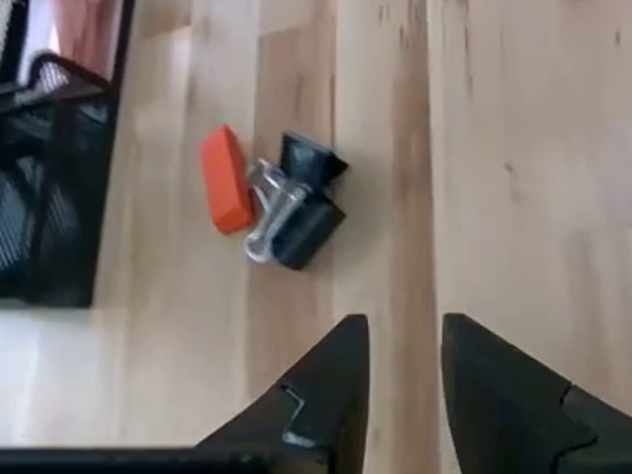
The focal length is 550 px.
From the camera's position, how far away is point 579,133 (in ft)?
0.591

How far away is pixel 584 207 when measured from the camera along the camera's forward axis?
17.4 centimetres

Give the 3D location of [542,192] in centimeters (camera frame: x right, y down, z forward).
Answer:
(7.8, -1.5, 18.1)

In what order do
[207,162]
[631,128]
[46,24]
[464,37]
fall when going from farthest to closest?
[46,24] > [207,162] > [464,37] > [631,128]

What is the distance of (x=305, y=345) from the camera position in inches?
8.29

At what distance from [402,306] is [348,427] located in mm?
134

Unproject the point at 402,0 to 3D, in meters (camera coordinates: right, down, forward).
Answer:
(0.037, -0.099, 0.227)

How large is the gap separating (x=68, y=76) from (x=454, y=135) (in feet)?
0.667

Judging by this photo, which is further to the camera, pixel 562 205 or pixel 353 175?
pixel 353 175

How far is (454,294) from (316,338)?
5.6cm

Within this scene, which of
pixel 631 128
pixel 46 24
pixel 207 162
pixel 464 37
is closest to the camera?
pixel 631 128

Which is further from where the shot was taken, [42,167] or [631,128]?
[42,167]

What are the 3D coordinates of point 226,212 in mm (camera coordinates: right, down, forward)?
(-38, -10, 239)

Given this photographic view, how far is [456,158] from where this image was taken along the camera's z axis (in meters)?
0.199

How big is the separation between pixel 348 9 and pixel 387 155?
0.243 ft

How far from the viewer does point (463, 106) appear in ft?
0.666

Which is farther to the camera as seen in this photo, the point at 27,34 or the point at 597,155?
the point at 27,34

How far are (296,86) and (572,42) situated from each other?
11.4 centimetres

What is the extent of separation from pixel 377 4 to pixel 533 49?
72mm

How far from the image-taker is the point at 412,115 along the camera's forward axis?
0.212 metres

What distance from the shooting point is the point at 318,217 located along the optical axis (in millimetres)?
216

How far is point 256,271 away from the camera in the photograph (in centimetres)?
23.0

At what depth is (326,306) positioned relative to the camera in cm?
21.0
